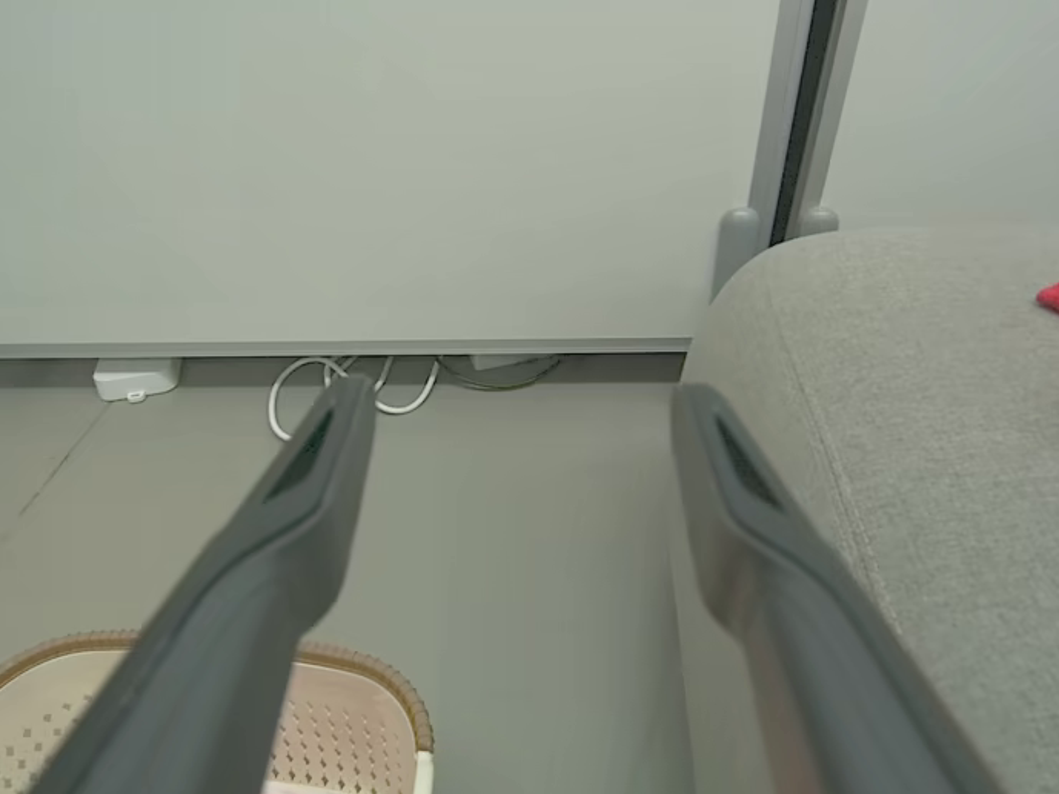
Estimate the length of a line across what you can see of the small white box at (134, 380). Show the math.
Physical size ≈ 9.7 cm
Edge pixels: (94, 380), (177, 380)
Apparent size = 177 − 94 = 83 px
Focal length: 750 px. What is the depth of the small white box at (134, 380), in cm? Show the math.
Depth = focal length × physical size / apparent size = 750 × 9.7 / 83 = 87.7 cm
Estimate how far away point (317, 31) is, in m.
0.672
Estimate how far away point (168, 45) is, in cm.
68.0
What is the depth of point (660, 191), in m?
0.759
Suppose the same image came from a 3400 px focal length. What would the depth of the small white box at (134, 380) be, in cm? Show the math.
Depth = focal length × physical size / apparent size = 3400 × 9.7 / 83 = 397.3 cm
